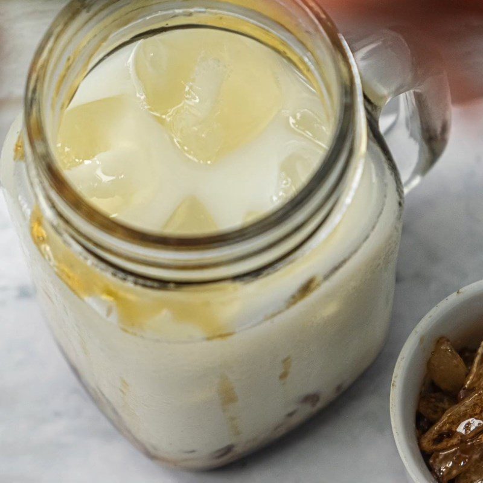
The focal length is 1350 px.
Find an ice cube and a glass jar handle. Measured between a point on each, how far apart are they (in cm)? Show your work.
Ice cube: at (208, 89), depth ≈ 29.5 cm
Glass jar handle: at (413, 99), depth ≈ 33.9 cm
Difference across the image ≈ 5.0 cm
Depth difference = 33.9 - 29.5 = 4.4 cm
Distance = √(difference across the image² + depth difference²) = √(5.0² + 4.4²) = 6.7 cm
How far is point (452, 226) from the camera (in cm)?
37.7
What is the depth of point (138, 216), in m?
0.280
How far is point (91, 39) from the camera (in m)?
0.289
